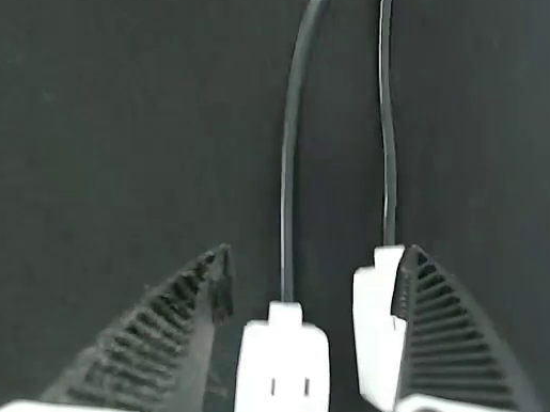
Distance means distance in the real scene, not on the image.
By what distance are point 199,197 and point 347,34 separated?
9.1cm

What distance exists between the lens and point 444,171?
20.7 centimetres

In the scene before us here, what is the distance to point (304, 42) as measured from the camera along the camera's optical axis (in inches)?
7.66

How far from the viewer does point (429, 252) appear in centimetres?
20.3

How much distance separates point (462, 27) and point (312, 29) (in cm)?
7.0

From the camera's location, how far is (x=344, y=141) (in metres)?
0.20

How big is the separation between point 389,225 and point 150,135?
10.1cm

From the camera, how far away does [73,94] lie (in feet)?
0.56

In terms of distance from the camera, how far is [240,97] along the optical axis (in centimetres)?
18.6

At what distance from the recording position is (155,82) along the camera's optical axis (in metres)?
0.18

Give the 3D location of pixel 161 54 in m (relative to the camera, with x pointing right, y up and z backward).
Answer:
(-0.042, 0.056, -0.181)

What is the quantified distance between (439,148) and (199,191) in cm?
10.4

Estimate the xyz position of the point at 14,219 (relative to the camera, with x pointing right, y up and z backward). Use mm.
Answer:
(-88, -4, -165)

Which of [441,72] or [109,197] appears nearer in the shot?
[109,197]

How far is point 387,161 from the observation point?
200 millimetres

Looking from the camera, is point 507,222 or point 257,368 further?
point 507,222

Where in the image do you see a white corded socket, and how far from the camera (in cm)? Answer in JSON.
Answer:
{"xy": [281, 378], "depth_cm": 15.8}

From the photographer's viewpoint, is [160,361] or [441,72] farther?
[441,72]
